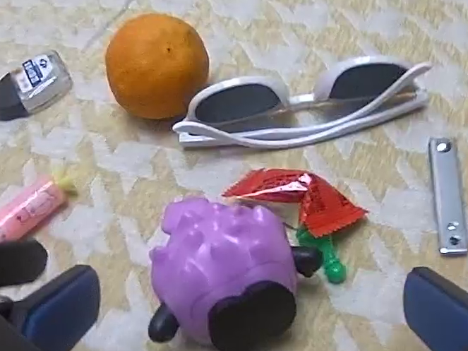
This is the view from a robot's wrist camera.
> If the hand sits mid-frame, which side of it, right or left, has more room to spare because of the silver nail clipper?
left
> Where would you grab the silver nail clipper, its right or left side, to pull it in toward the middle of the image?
left
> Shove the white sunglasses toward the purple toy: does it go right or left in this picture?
left
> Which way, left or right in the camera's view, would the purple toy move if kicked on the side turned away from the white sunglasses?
right
